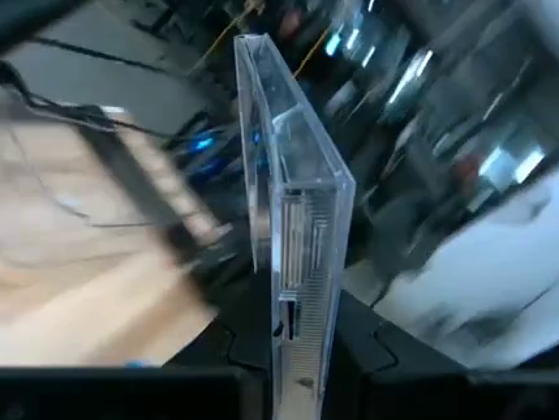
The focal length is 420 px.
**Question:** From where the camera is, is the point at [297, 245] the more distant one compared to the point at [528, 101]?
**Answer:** No.

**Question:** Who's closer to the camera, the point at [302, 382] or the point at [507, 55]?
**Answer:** The point at [302, 382].

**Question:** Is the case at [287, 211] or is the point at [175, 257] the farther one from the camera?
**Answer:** The point at [175, 257].

